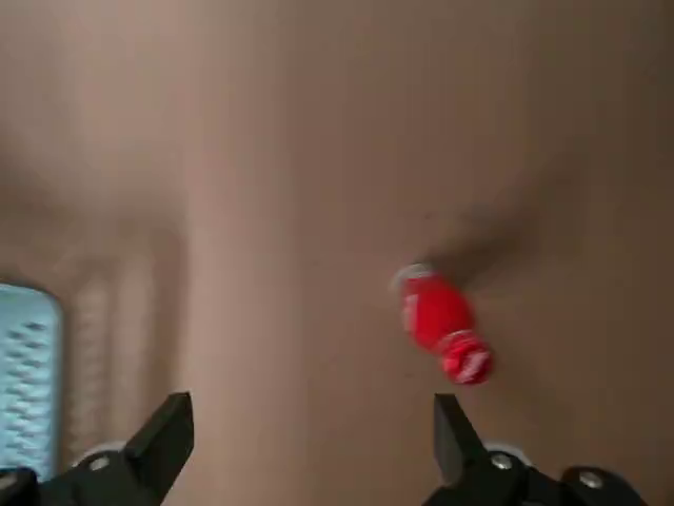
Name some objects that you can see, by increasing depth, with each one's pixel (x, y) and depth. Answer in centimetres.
1. red bottle: [440, 320], 30.1 cm
2. light blue plastic tray: [30, 318], 42.9 cm

